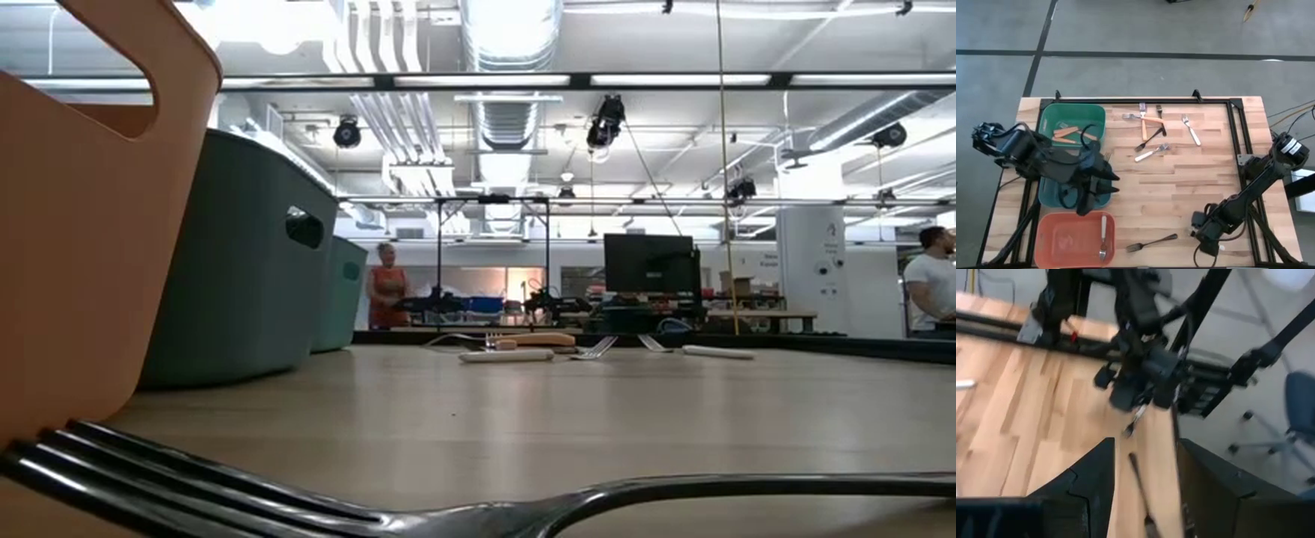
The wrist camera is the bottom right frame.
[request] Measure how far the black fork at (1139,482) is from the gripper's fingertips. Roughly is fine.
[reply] around 45 cm
